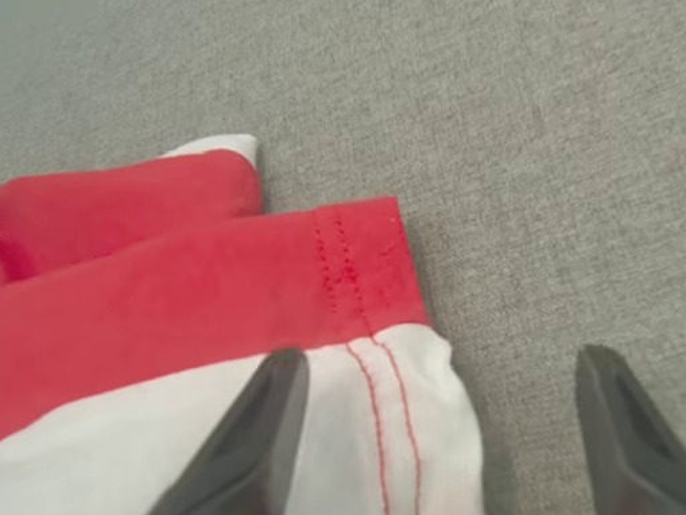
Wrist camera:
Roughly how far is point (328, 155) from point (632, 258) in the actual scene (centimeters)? Best guess: 8.7 centimeters.
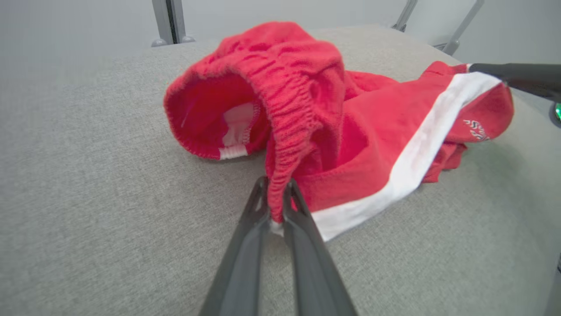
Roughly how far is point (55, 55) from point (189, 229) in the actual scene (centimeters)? Best guess: 58.5 centimeters.
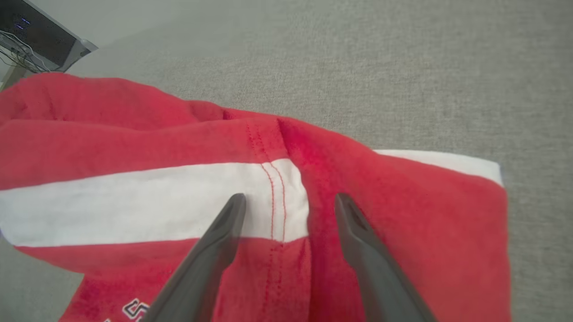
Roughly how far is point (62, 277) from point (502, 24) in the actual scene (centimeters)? Best guess: 37.8 centimeters.
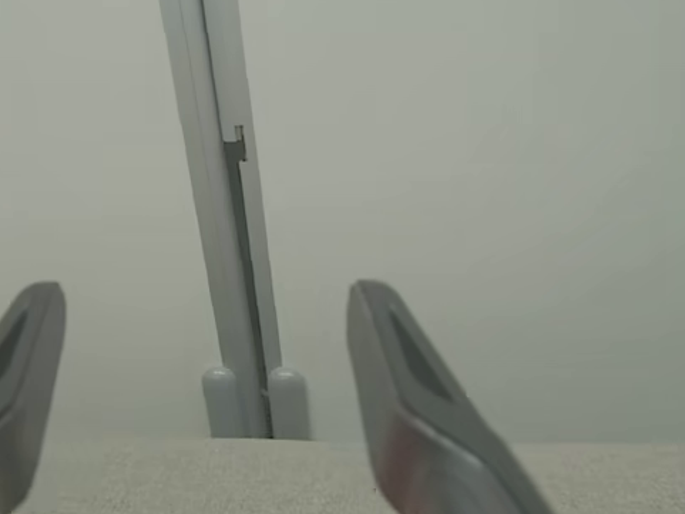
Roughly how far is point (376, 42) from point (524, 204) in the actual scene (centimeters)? Best guess: 19.4 centimeters.
